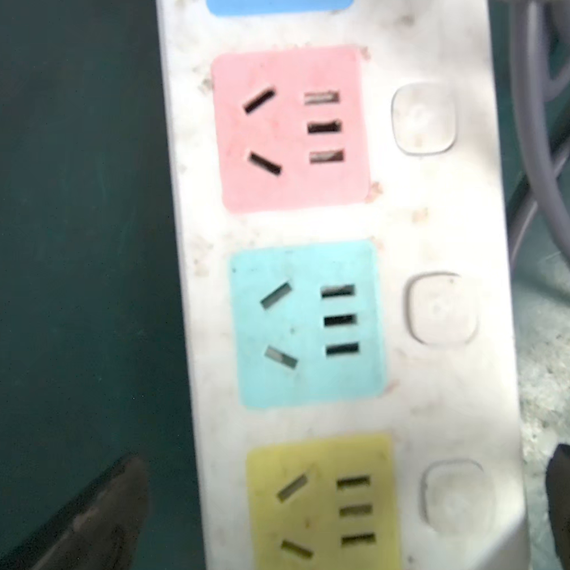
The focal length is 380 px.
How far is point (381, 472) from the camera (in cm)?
8.7
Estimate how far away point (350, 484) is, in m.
0.087
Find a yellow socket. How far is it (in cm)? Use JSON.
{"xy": [323, 514], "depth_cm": 8.6}
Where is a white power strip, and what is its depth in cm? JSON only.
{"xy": [442, 217], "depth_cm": 8.8}
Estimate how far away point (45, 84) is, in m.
0.114
